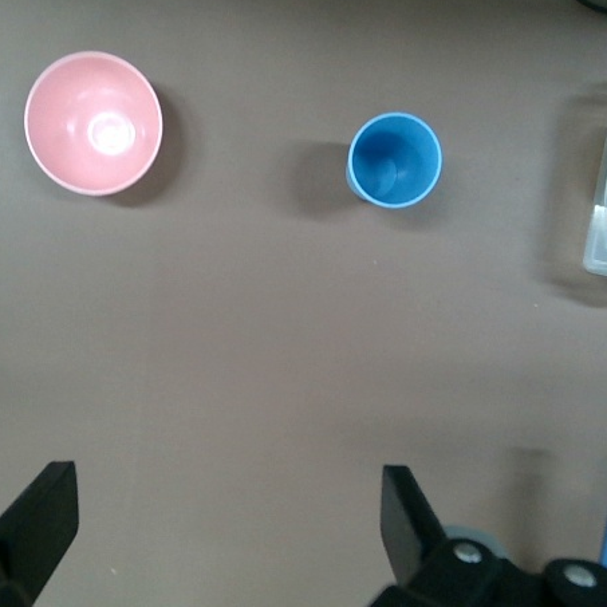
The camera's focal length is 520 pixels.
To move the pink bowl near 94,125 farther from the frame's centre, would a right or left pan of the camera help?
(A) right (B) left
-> (A)
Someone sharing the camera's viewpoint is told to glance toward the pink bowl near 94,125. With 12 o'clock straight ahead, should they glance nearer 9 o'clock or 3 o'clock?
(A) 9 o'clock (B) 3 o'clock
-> (A)
